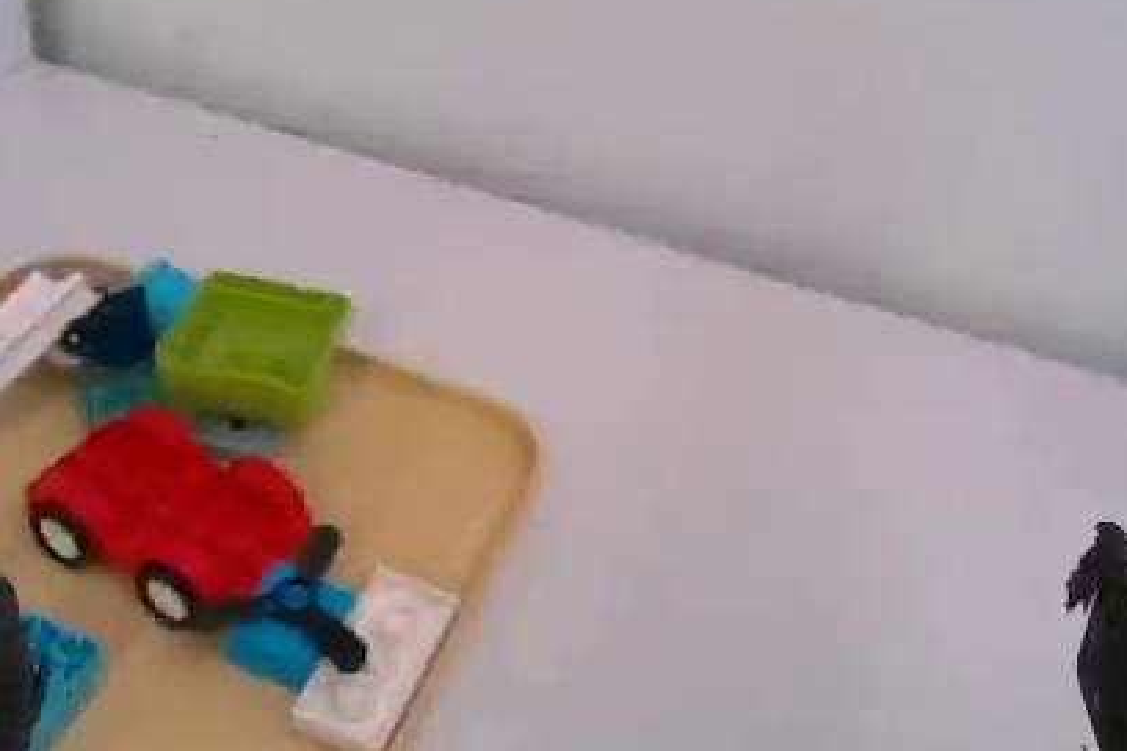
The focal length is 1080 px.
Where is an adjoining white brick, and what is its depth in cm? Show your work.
Pixel: (401, 617)
Endpoints: (329, 744), (418, 582)
Size in pixels = sqrt((418 - 329)**2 + (744 - 582)**2) = 185 px
Actual size ~ 6.5 cm
Distance = focal length * actual size / size in pixels = 1080 * 6.5 / 185 = 37.9 cm
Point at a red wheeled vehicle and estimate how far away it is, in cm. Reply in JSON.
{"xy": [136, 498], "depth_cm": 38.9}
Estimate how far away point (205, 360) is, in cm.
45.9
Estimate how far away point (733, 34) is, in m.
0.583
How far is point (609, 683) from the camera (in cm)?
38.7
